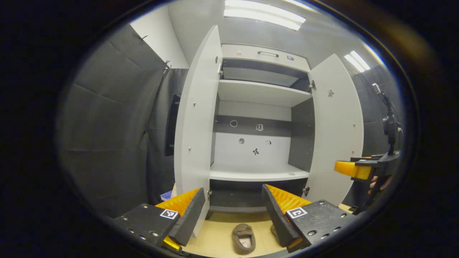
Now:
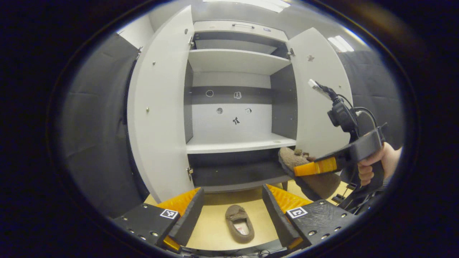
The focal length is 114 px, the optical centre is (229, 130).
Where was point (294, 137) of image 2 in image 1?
[308, 170]
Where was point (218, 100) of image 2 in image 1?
[241, 131]
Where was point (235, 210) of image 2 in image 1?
[242, 228]
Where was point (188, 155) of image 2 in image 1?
[210, 180]
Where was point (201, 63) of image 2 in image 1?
[228, 93]
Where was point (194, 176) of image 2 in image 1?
[212, 197]
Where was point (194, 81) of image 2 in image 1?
[220, 110]
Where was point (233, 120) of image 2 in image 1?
[253, 151]
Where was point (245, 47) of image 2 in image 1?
[269, 78]
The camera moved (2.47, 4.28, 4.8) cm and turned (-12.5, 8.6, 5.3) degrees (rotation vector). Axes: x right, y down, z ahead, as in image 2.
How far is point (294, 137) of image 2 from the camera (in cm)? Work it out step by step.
Same point in image 1: (308, 170)
Lens distortion: too large to triangulate
Depth ~ 47.0 cm
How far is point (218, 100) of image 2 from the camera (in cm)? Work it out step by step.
Same point in image 1: (241, 131)
Lens distortion: too large to triangulate
Depth ~ 61.2 cm
